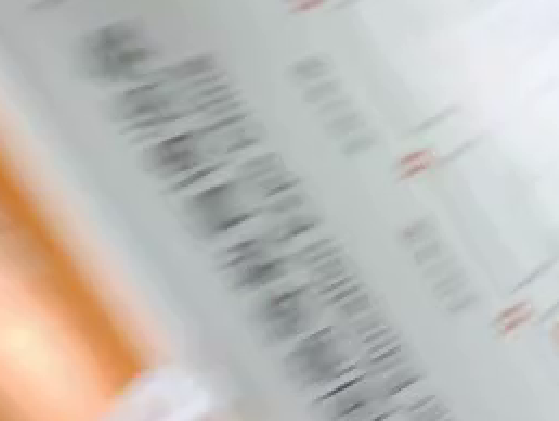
Q: For the log: distance between the book @ (471,83) and the spot at (464,361)? In m, please.
A: 0.053
Q: Can you measure the spot at (11,64) to the spot at (180,289)? In m, please.
A: 0.047
Q: What is the Euclidean distance between the spot at (501,92) and the spot at (492,239)? In m, please.
A: 0.030
Q: Find the depth of the book @ (471,83). In m, please.
A: 0.251
Q: Where along the depth axis is the spot at (185,161), counting from the camera? In m, please.
A: 0.223
Q: What's the camera's distance to the spot at (492,239)? In m, please.
A: 0.248
Q: Find out if the spot at (180,289) is farther than 0.1 m from the camera
(Y/N)
A: Y
